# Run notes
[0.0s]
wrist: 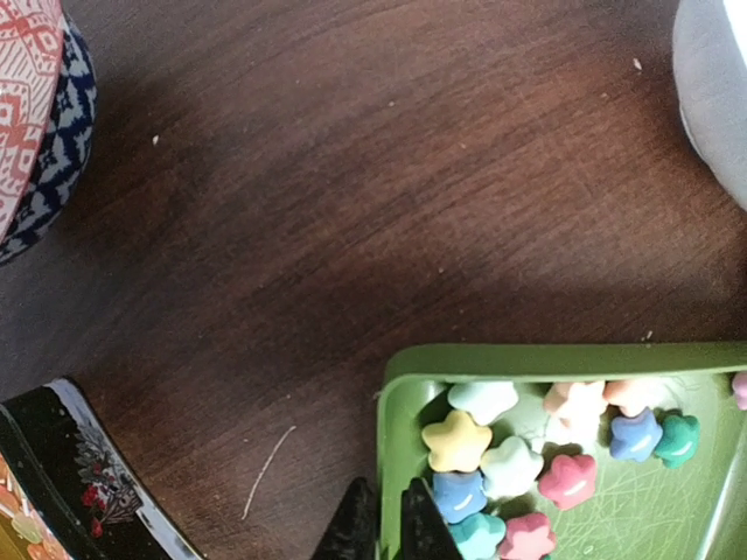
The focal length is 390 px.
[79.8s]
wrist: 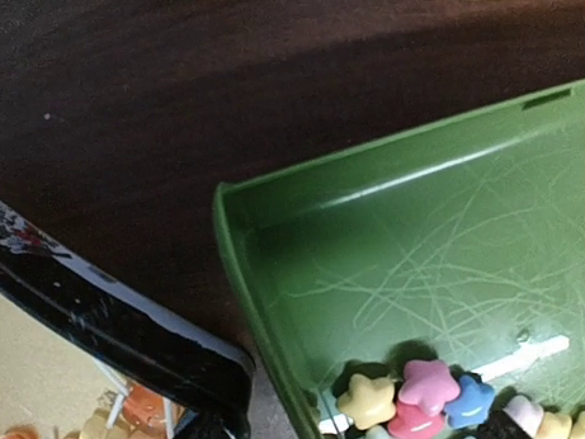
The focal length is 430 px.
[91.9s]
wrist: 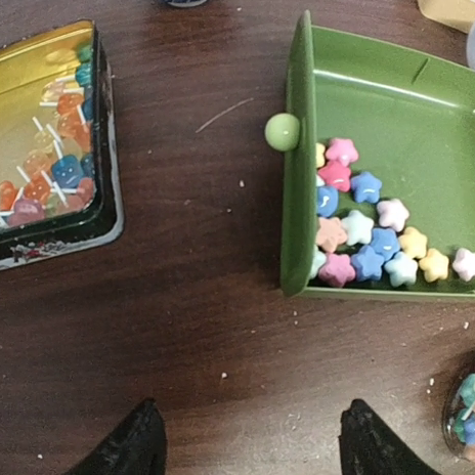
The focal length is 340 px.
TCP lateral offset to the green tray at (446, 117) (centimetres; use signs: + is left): -17.8
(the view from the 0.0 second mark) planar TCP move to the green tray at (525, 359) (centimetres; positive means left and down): (-4.2, -2.0)
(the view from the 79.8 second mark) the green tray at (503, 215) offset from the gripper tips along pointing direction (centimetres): 8.8
